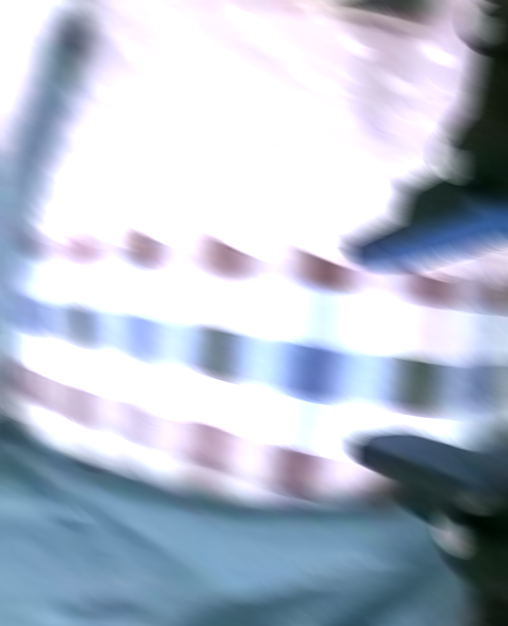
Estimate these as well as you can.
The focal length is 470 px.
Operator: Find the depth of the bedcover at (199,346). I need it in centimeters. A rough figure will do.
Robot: I'd say 27 centimeters.
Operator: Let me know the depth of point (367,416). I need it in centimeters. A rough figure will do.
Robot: That's 24 centimeters.
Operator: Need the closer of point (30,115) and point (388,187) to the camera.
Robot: Should be point (388,187).
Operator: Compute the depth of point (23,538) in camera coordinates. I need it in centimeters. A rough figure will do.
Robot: Close to 33 centimeters.
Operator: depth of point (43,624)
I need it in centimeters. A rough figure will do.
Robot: 34 centimeters.
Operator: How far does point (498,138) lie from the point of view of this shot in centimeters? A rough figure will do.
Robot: Around 7 centimeters.
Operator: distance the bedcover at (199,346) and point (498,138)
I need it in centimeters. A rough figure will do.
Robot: I get 22 centimeters.
